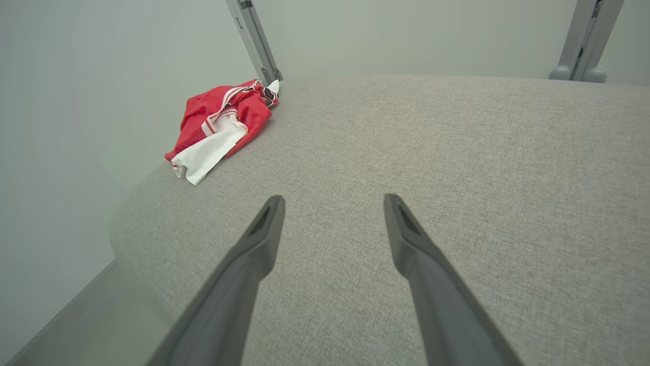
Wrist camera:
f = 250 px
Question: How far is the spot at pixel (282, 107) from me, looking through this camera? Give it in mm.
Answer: 465 mm

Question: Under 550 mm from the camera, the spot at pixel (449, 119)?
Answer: Yep

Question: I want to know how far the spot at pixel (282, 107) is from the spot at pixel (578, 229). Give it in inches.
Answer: 16.8 in

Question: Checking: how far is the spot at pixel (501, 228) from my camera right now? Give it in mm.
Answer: 192 mm

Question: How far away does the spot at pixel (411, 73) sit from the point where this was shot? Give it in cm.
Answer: 79.5 cm

